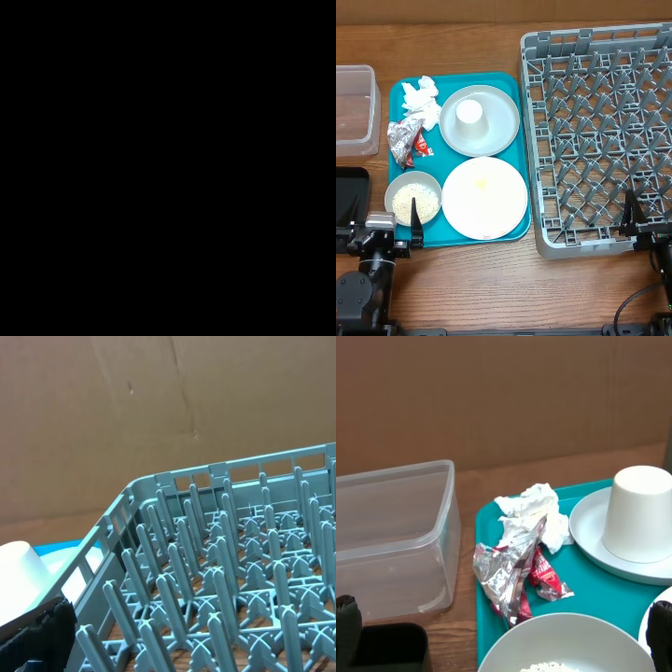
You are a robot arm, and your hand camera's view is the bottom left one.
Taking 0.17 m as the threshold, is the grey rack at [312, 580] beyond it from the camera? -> yes
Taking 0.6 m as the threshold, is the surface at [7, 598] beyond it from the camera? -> no
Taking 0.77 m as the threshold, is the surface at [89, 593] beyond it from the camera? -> no
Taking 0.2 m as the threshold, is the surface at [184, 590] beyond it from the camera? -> yes
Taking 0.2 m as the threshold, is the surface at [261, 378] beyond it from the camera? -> yes
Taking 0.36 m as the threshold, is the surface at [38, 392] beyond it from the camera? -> yes
